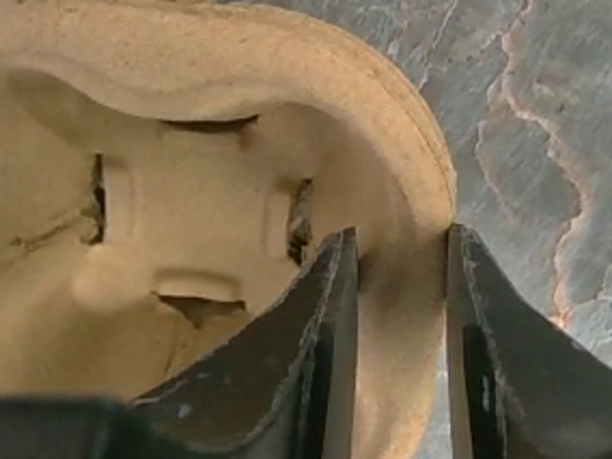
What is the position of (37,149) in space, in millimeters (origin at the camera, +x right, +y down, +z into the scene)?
(-51, -16, 169)

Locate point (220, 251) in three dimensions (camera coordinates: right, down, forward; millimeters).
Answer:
(-19, 4, 197)

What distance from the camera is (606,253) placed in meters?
0.21

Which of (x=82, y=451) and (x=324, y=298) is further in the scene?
(x=324, y=298)

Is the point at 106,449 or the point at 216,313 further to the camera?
the point at 216,313

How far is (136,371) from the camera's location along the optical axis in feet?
0.62

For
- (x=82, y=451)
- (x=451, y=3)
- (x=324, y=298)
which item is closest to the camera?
(x=82, y=451)

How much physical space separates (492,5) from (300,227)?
67 mm

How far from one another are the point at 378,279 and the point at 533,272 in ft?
0.26

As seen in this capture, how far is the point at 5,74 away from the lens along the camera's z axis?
0.468ft

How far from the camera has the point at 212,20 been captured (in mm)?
131

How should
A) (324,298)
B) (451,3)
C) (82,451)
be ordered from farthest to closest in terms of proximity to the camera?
(451,3) > (324,298) > (82,451)

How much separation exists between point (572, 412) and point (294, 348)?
0.03 meters

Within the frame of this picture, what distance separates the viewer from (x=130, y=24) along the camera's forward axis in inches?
5.15

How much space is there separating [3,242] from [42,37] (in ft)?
0.17

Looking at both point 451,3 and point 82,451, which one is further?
point 451,3

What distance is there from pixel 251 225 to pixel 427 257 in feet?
0.19

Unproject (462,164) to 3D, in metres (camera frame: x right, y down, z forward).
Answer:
(0.038, -0.016, 0.205)

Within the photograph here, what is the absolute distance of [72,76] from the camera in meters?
0.14

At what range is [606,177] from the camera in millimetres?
203

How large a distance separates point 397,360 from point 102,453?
12.4 cm

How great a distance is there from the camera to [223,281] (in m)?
0.20

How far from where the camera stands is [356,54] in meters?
0.14
